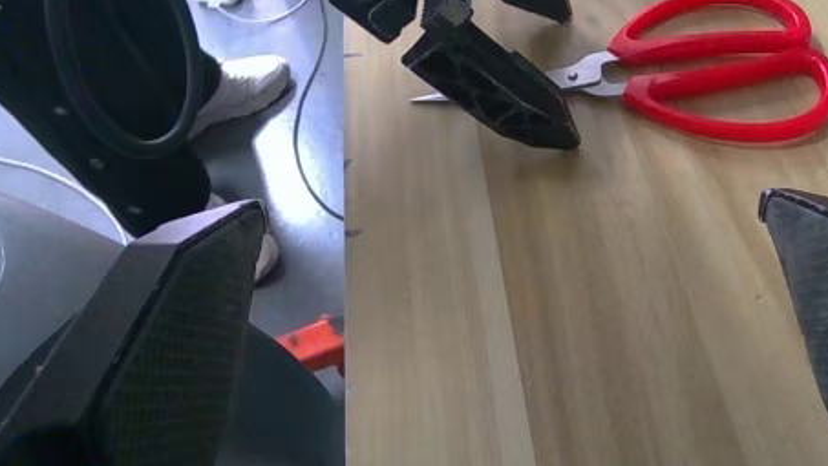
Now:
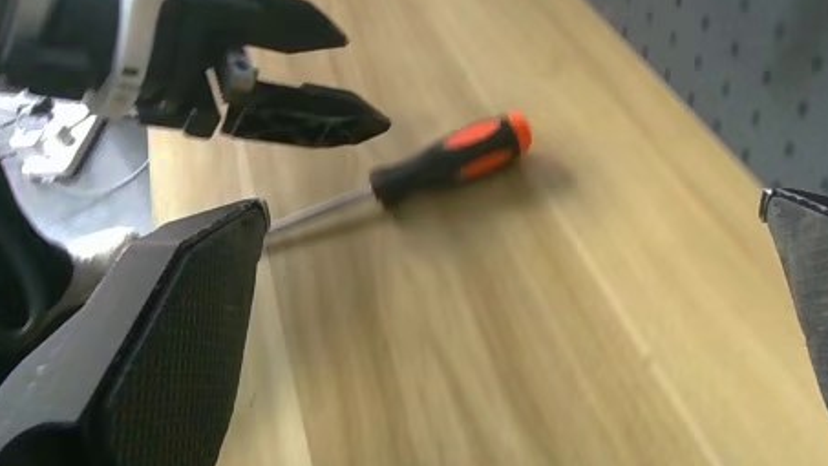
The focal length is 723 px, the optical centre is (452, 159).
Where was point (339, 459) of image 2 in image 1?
[508, 159]
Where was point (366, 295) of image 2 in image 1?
[547, 33]
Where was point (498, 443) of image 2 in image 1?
[669, 168]
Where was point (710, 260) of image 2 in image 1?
out of view
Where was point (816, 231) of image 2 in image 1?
on the gripper
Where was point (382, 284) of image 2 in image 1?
[565, 26]
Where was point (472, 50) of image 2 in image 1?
out of view
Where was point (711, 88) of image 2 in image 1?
out of view
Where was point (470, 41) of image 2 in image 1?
out of view
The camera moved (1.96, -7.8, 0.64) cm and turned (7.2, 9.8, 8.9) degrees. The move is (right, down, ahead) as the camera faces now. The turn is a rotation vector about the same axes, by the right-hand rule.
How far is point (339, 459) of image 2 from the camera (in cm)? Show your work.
In image 1: (508, 159)
Lens distortion: small
Corrected for the turn = (508, 159) rotated by (-7.2, -9.8, -8.9) degrees = (391, 251)
Parallax in y = 251 - 459 = -208 px
Pixels from centre = 251 - 159 = 92 px
Depth = (focal length · move down - pixels from centre · move ahead) / parallax = (723 · (-7.8) - 92 · 0.64) / (-208) = (-5639.4 - 58.88) / (-208) = -5698.28 / (-208) = 27.4 cm
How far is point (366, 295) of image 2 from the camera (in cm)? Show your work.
In image 1: (547, 33)
Lens distortion: small
Corrected for the turn = (547, 33) rotated by (-7.2, -9.8, -8.9) degrees = (409, 122)
Parallax in y = 122 - 295 = -173 px
Pixels from centre = 122 - 159 = -37 px
Depth = (focal length · move down - pixels from centre · move ahead) / parallax = (723 · (-7.8) - (-37) · 0.64) / (-173) = (-5639.4 - (-23.68)) / (-173) = -5615.72 / (-173) = 32.5 cm
